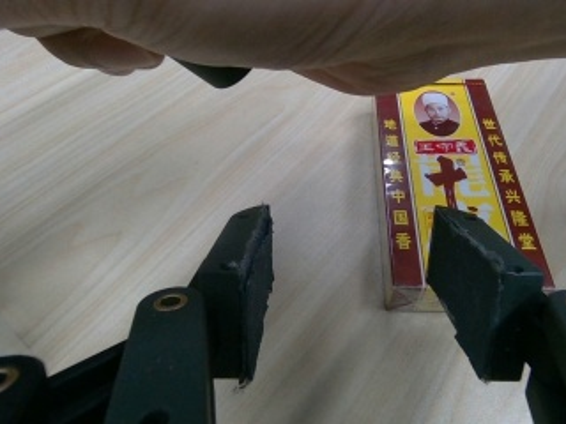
Question: How much farther from the camera is the point at (344, 154) than the small yellow-and-red printed carton at pixel (451, 188)? Give it in cm. Number only.
Answer: 4.9

Question: Next: depth of the point at (101, 175) minus depth of the point at (328, 352). Give it in cm. Number only.
Answer: 6.5

Question: Distance of the point at (365, 122) from the lens? Give it in cm. Number only.
Answer: 21.7

Question: Checking: how far is the point at (46, 345) from the small yellow-and-red printed carton at pixel (451, 188)? Give it in cm. Number only.
Answer: 17.9

Question: closer one? the point at (524, 156) / the point at (441, 317)
Answer: point at (441, 317)

Question: depth from camera for the point at (46, 345)
Give it in cm. Number only.
Answer: 16.5

Question: Judging from the image, how far is the point at (344, 154) from the point at (365, 122)? Give it in cm. Number only.
Answer: 2.7

